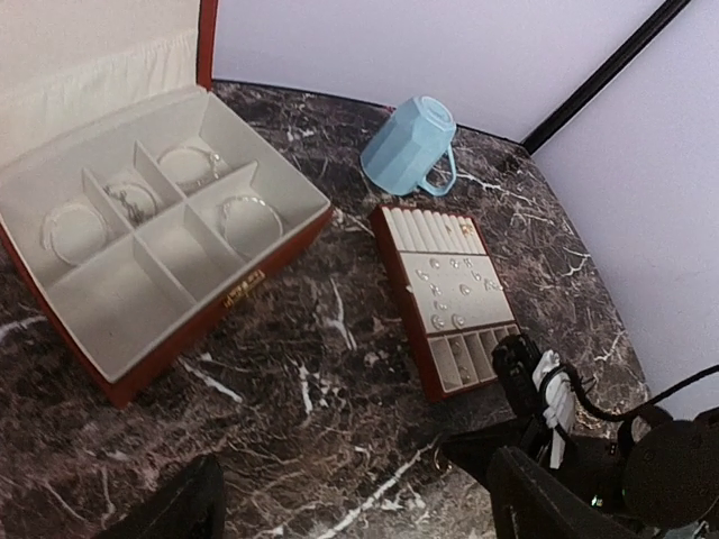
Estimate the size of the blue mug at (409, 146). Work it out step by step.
Physical size ≈ 10.2 cm
Edges: (366, 146), (451, 146)
Apparent size = 451 − 366 = 85 px
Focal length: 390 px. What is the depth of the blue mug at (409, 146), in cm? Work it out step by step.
Depth = focal length × physical size / apparent size = 390 × 10.2 / 85 = 46.8 cm
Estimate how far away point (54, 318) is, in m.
0.183
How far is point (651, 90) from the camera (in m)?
0.589
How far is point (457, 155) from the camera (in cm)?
61.1
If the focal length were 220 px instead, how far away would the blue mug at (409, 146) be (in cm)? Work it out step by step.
Depth = focal length × physical size / apparent size = 220 × 10.2 / 85 = 26.4 cm
